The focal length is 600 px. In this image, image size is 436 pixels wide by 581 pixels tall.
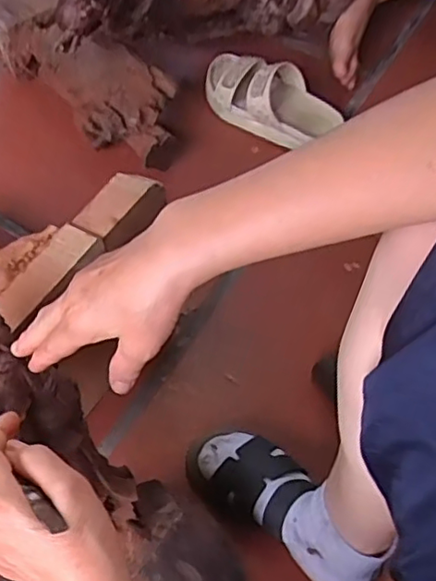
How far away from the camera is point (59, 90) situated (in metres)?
0.949

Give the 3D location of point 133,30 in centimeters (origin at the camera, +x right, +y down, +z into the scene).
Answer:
(-12.3, -34.5, 90.6)

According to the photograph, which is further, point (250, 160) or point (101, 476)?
point (250, 160)

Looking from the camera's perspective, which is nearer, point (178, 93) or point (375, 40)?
point (178, 93)

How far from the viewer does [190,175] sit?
3.106 ft

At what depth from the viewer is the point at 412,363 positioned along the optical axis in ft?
1.133

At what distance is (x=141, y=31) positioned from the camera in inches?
35.98

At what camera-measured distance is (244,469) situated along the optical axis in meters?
0.630

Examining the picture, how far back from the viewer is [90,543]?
306 mm

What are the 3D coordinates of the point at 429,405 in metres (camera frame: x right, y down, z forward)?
(0.115, 0.066, 0.344)

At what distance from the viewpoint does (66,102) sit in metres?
0.954

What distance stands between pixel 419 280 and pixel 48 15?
2.603 feet

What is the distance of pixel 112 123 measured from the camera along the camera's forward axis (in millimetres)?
875

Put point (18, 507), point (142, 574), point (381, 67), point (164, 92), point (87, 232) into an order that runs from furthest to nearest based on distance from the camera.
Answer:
point (381, 67) → point (164, 92) → point (87, 232) → point (142, 574) → point (18, 507)

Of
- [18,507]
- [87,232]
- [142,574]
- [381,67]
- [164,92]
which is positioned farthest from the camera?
[381,67]

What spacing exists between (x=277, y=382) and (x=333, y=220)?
44.3 centimetres

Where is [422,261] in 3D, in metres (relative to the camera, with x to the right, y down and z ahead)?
(0.107, -0.011, 0.349)

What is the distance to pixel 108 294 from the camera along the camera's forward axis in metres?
0.374

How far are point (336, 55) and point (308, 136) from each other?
0.474ft

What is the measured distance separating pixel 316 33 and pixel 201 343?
0.546 meters

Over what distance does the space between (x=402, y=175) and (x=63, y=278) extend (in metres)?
0.328

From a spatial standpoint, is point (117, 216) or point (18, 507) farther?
point (117, 216)

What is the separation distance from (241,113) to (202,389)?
1.416 ft
